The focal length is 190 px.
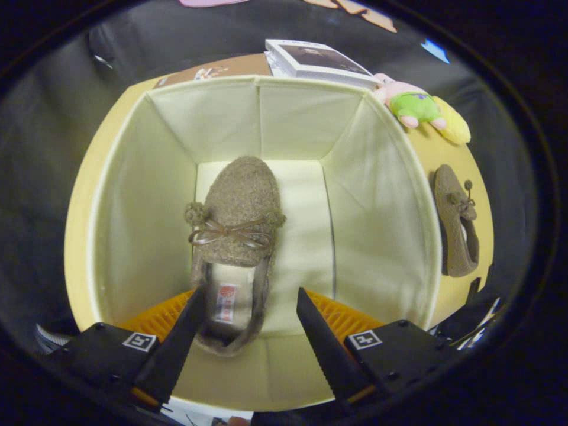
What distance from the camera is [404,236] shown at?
0.386 feet

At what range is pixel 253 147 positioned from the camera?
0.732ft

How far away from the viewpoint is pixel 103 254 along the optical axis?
71 mm

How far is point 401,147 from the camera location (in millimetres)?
112

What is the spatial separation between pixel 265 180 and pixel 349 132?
109 mm

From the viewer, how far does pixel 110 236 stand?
8.0cm

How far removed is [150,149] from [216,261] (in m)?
0.123

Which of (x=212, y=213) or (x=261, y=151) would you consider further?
(x=261, y=151)

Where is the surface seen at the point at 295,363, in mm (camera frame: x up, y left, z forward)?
(-183, -22, 146)

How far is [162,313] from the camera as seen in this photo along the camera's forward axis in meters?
0.086

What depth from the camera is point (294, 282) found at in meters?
0.214

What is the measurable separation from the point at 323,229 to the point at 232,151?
0.160 metres

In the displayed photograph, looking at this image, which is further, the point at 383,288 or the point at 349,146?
the point at 349,146

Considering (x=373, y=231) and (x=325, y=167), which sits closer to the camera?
(x=373, y=231)

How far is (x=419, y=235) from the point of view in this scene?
10.2 cm

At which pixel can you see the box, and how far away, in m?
(131, 194), 0.104 m

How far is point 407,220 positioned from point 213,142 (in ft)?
0.698

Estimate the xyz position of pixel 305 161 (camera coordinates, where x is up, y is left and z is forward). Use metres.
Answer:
(0.086, -0.033, 0.275)
